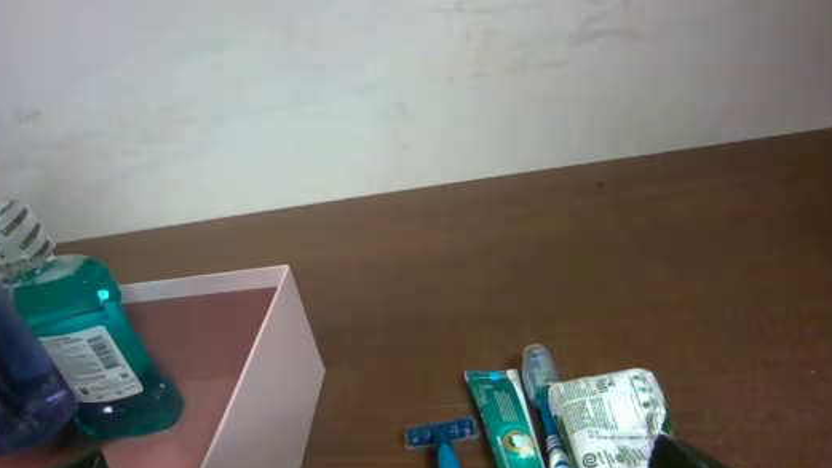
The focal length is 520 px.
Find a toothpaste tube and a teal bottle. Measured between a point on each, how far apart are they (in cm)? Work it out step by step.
Toothpaste tube: at (497, 392), depth ≈ 31.0 cm
Teal bottle: at (64, 288), depth ≈ 29.2 cm
Difference in the image plane ≈ 25.7 cm
Depth difference = 31.0 − 29.2 = 1.8 cm
Straight-line distance = √(difference in the image plane² + depth difference²) = √(25.7² + 1.8²) = 25.8 cm
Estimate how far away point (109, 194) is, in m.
0.682
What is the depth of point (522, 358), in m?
0.327
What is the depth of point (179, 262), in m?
0.595
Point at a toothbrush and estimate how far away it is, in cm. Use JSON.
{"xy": [540, 368], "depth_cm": 30.7}
